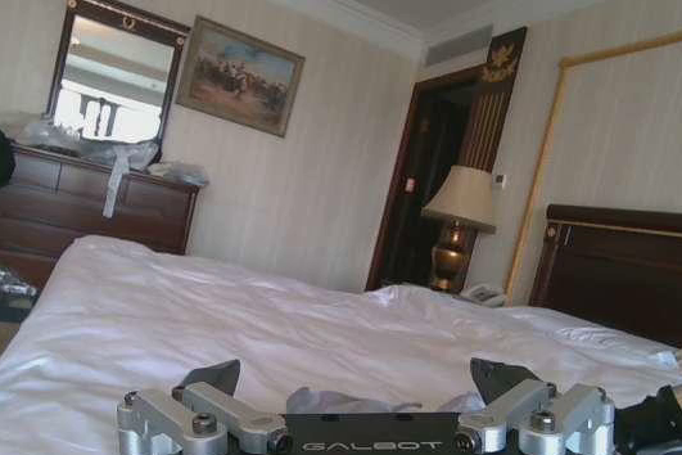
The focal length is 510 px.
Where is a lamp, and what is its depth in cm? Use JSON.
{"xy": [463, 202], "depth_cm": 281.3}
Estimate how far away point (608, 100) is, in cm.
245.6
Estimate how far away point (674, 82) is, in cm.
216.7
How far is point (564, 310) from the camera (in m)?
2.404
